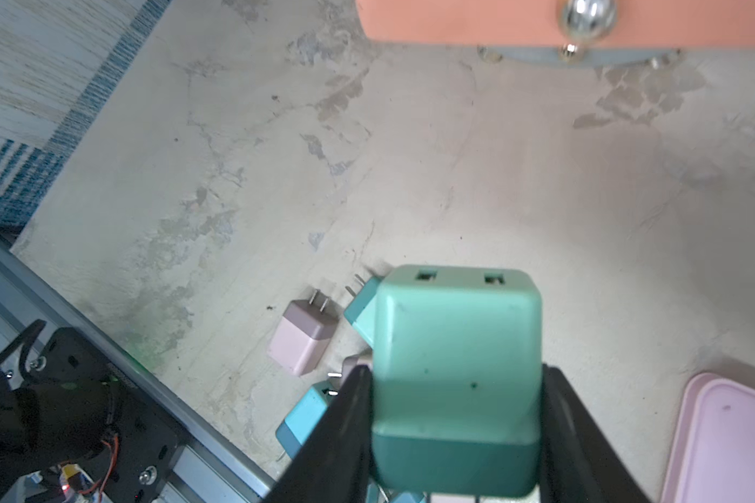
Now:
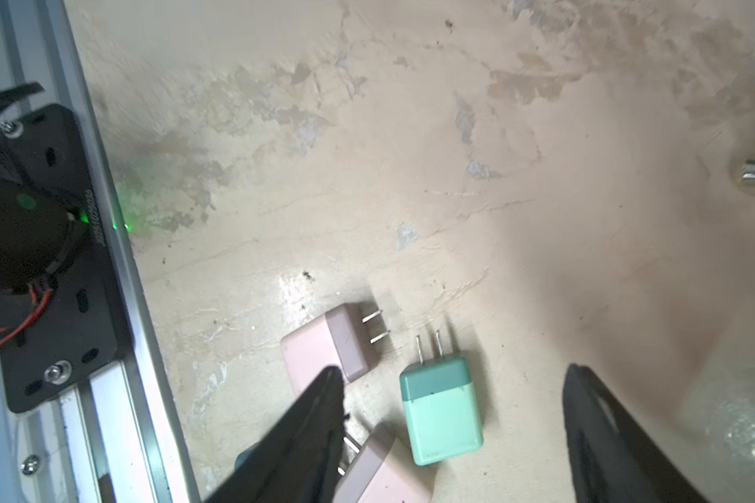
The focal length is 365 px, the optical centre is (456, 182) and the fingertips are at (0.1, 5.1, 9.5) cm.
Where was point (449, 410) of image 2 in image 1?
[378, 309]
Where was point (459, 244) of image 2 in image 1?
[349, 219]
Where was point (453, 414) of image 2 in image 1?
[381, 309]
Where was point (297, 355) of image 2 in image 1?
[281, 350]
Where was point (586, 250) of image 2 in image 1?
[424, 165]
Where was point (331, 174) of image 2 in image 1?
[252, 239]
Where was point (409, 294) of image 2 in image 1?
[335, 271]
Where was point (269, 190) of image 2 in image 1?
[220, 278]
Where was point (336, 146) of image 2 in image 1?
[245, 221]
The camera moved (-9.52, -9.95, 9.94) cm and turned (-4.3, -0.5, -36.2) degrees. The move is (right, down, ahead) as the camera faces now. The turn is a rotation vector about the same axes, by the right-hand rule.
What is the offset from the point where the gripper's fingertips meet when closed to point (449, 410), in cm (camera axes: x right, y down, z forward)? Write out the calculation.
In image 1: (378, 309)
Lens distortion: small
Without the rotation = (378, 309) rotated by (4.3, 0.5, 36.2) degrees = (332, 213)
Parallax in y = 213 − 410 = -197 px
Pixels from centre = 213 − 182 = 31 px
Depth = (focal length × move down − pixels from centre × move ahead) ÷ parallax = (365 × (-9.95) − 31 × 9.94) ÷ (-197) = (-3631.75 − 308.14) ÷ (-197) = -3939.89 ÷ (-197) = 20.0 cm
Right of the camera ≈ -0.4 cm
Down from the camera ≈ 11.7 cm
From the fingertips = (right, down, depth) − fingertips = (-0.4, 11.7, 20.0) − (0.1, 5.1, 9.5) = (-0.5, 6.6, 10.5) cm
Between the fingers? no
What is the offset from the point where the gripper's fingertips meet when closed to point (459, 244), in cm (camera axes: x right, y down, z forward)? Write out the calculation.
In image 1: (349, 219)
Lens distortion: small
Without the rotation = (349, 219) rotated by (4.3, 0.5, 36.2) degrees = (359, 124)
Parallax in y = 124 − 244 = -120 px
Pixels from centre = 124 − 182 = -58 px
Depth = (focal length × move down − pixels from centre × move ahead) ÷ parallax = (365 × (-9.95) − (-58) × 9.94) ÷ (-120) = (-3631.75 − (-576.52)) ÷ (-120) = -3055.23 ÷ (-120) = 25.5 cm
Right of the camera ≈ 0.2 cm
Down from the camera ≈ 4.0 cm
From the fingertips = (right, down, depth) − fingertips = (0.2, 4.0, 25.5) − (0.1, 5.1, 9.5) = (0.1, -1.1, 16.0) cm
Between the fingers? no
